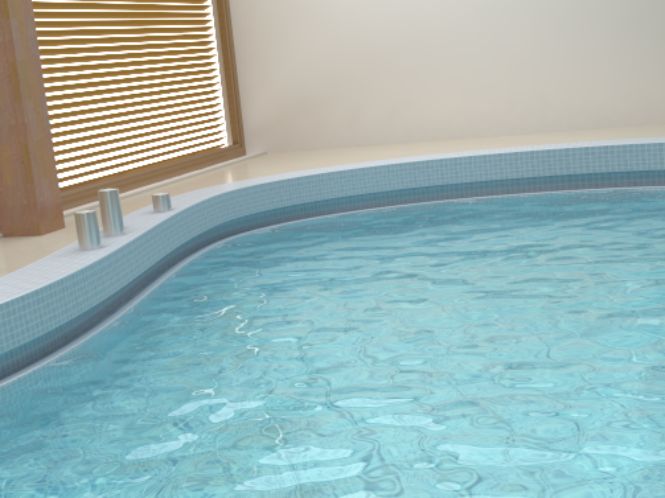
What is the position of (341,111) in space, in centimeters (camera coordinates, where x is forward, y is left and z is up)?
(1186, -9, 137)

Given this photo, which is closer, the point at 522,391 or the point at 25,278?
the point at 522,391

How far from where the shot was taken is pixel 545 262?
6307mm

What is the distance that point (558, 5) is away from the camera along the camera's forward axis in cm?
1107

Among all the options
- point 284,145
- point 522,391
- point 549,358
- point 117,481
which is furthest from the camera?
point 284,145

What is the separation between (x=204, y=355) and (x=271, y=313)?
0.77 m

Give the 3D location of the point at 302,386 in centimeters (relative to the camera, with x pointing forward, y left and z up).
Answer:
(437, 11, -51)

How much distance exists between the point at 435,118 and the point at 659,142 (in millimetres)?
3283

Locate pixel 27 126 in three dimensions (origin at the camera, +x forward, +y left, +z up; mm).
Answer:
(7322, 1899, 762)

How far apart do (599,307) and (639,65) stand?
20.8 ft

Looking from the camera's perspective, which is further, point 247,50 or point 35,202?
point 247,50

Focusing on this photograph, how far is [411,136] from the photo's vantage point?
38.4ft

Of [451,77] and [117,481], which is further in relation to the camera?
[451,77]

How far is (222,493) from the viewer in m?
3.34

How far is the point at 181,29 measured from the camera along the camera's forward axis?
451 inches

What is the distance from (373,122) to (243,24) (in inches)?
65.3

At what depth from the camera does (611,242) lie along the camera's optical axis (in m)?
6.70

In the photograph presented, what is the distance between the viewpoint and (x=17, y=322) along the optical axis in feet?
16.1

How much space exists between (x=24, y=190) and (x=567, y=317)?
383 cm

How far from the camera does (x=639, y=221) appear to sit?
288 inches

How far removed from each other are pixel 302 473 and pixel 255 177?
21.3 feet

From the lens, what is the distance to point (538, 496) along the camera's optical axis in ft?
10.2

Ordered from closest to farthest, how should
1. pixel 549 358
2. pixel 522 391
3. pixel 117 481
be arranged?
pixel 117 481 < pixel 522 391 < pixel 549 358
